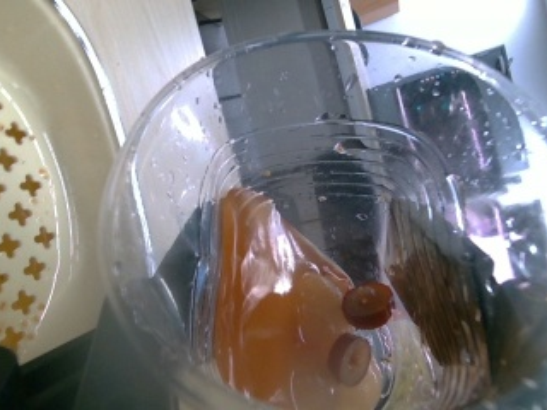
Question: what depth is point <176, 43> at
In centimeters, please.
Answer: Point <176, 43> has a depth from the camera of 44.6 cm.

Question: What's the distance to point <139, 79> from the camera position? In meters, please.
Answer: Relative to the camera, point <139, 79> sits at a depth of 0.367 m.

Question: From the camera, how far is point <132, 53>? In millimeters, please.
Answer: From the lens, point <132, 53> is about 365 mm away.

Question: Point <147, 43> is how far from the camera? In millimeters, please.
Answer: Looking through the camera, point <147, 43> is about 392 mm away.

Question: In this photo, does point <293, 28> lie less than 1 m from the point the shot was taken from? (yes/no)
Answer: no

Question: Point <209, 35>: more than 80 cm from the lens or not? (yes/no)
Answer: yes

